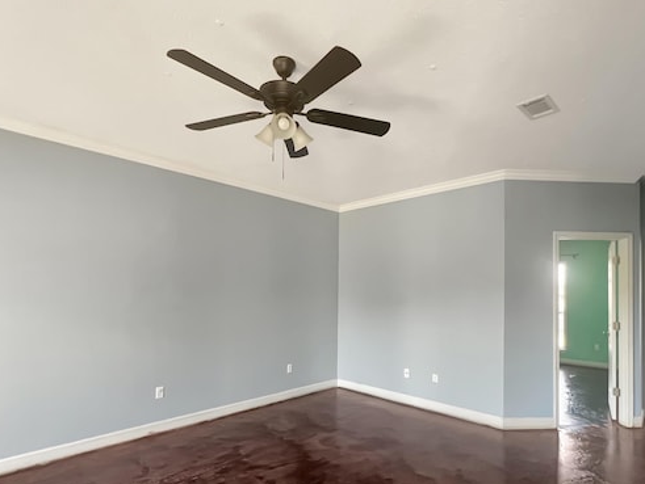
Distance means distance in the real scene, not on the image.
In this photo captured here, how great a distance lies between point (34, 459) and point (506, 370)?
4.28m

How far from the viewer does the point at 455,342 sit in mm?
4180

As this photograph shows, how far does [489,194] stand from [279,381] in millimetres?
3405

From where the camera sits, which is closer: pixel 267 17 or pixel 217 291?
pixel 267 17

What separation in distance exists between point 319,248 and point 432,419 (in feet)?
8.80

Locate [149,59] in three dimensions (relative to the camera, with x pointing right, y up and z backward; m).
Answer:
(-0.97, 1.03, -2.32)

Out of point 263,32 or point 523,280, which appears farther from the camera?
point 523,280

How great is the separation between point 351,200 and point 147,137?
106 inches

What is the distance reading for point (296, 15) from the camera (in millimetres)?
1867

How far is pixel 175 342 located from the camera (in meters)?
3.99

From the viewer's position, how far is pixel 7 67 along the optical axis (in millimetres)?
2524

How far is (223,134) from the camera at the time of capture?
3360mm

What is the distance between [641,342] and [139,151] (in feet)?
18.3

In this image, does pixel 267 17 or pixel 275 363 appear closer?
pixel 267 17

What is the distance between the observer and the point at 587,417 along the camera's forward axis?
3897 millimetres

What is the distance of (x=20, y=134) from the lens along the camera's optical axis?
3.34m

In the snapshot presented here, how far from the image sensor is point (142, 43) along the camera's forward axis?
2174 millimetres

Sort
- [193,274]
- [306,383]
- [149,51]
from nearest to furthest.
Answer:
[149,51] → [193,274] → [306,383]

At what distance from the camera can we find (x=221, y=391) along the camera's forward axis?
4.28 m

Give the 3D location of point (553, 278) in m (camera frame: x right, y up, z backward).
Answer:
(2.46, -0.39, -3.74)

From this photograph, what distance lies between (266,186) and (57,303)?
2435 millimetres

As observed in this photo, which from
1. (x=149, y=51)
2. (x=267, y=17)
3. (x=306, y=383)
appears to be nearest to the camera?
(x=267, y=17)

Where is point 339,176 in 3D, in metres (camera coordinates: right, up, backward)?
(0.22, 0.74, -4.34)
